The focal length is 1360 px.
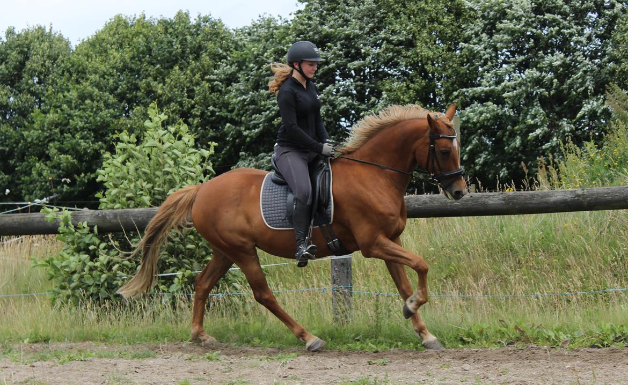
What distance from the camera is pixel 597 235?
56.3ft

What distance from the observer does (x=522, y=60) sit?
157 feet

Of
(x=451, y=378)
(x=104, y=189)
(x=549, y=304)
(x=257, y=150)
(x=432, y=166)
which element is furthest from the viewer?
(x=104, y=189)

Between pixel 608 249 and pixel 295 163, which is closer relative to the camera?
pixel 295 163

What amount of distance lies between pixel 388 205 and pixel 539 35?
35004 mm

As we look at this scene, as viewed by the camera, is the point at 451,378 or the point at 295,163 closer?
the point at 451,378

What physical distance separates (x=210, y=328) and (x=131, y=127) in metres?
50.3

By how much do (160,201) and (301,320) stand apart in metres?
2.86

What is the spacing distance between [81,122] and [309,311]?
5077cm

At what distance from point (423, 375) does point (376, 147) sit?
335 cm

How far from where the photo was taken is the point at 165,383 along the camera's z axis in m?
10.1

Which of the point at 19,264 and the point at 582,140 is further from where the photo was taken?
the point at 582,140

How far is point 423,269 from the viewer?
39.4 ft

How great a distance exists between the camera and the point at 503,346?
12109mm

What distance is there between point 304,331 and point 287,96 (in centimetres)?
227

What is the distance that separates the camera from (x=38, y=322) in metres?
15.3

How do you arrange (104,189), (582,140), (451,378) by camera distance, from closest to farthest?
1. (451,378)
2. (582,140)
3. (104,189)

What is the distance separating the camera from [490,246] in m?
18.1

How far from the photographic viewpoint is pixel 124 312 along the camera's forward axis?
15.5 metres

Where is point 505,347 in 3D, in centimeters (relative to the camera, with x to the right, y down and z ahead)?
(168, 136, 1192)

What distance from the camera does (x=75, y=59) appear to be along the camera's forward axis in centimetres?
7312

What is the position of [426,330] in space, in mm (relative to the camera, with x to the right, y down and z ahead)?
(1053, 1288, 12672)

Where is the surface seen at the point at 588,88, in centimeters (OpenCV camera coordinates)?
(889, -338, 4400)
